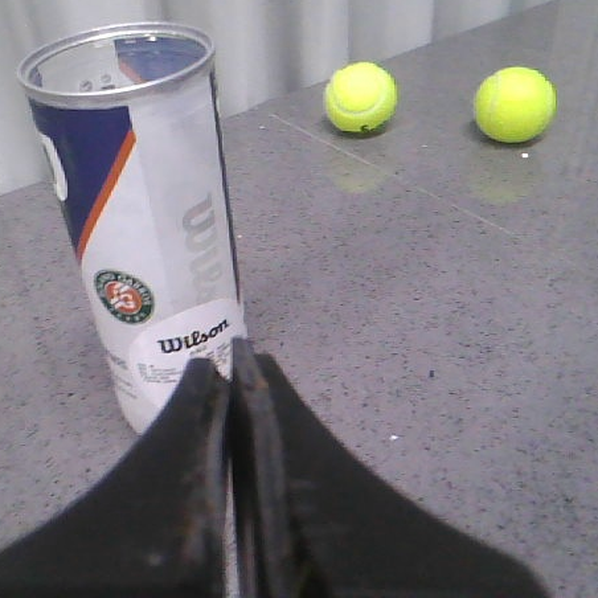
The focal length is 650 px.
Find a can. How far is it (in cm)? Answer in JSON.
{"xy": [122, 95], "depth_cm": 22.2}
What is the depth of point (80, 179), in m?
0.245
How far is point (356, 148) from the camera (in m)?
0.611
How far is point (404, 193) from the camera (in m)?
0.538
